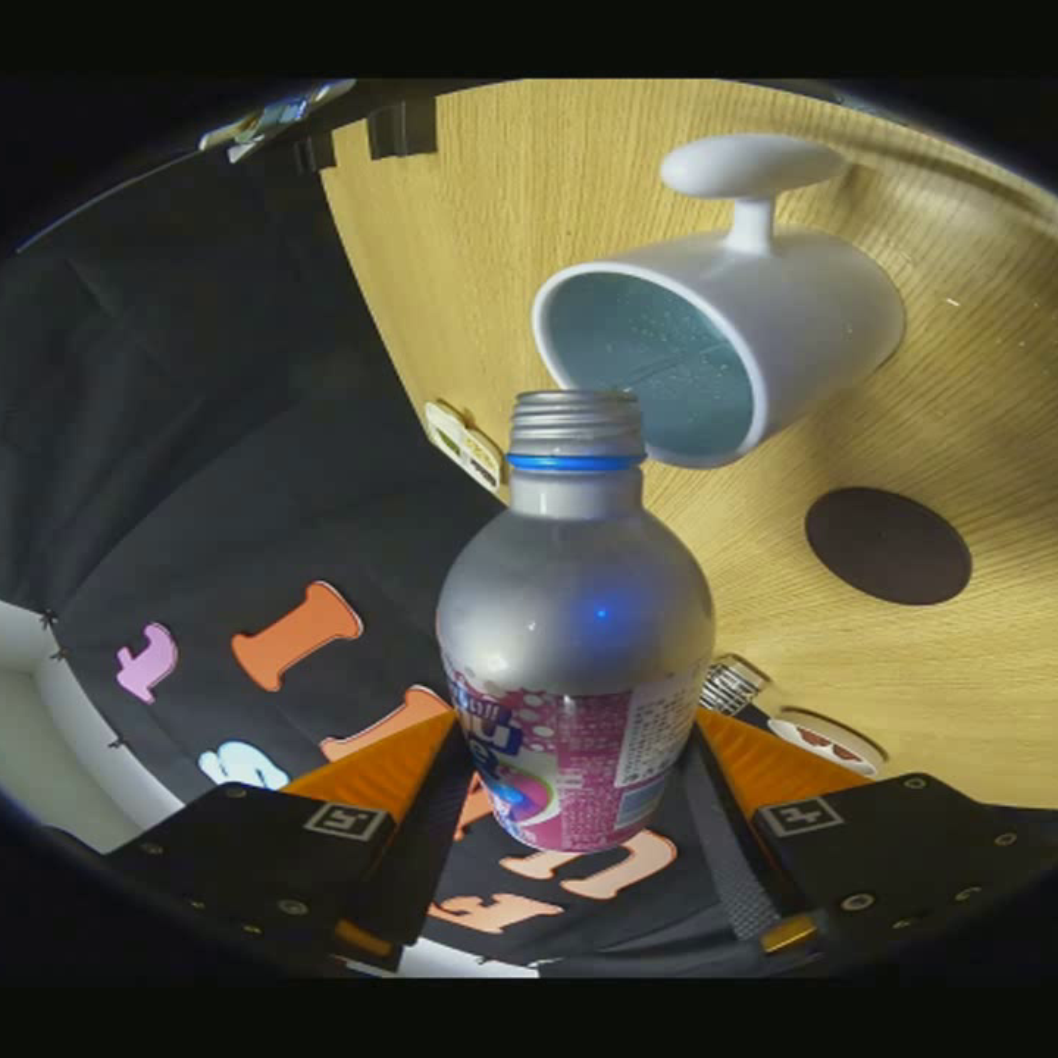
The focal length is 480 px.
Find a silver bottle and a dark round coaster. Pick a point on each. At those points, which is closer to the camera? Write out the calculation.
Silver bottle: pixel (576, 614), depth ≈ 8.9 cm
Dark round coaster: pixel (882, 541), depth ≈ 17.4 cm
Depths: 8.9 < 17.4
Answer: silver bottle
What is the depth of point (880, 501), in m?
0.159
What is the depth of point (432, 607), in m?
0.735
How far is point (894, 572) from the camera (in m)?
0.180
